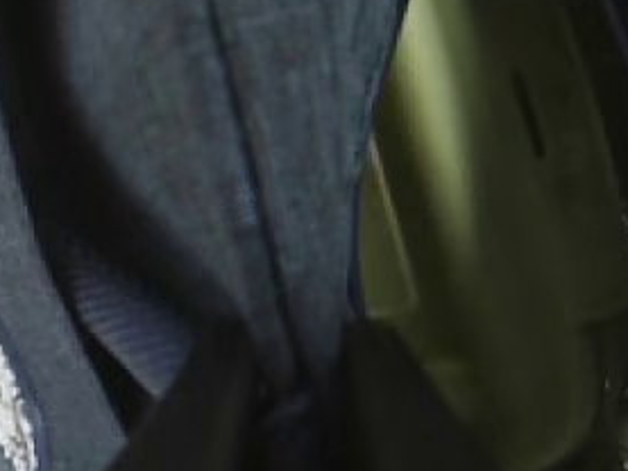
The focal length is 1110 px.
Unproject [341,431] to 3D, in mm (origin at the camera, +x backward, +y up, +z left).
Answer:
(-110, -18, -3)

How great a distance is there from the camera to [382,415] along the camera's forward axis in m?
0.099

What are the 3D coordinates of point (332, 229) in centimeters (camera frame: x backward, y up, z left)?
(-10.9, 0.1, -0.2)

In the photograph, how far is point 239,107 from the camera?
0.107 m

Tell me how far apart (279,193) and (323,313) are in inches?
0.48

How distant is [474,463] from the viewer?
3.63 inches

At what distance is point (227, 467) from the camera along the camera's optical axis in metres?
0.091

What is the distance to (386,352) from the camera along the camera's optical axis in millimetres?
112

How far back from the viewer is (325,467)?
0.111 meters

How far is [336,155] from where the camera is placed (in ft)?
0.359

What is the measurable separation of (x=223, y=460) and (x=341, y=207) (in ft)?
0.097

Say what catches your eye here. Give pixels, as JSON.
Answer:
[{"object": "lunch box", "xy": [490, 229]}]

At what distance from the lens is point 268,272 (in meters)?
0.108
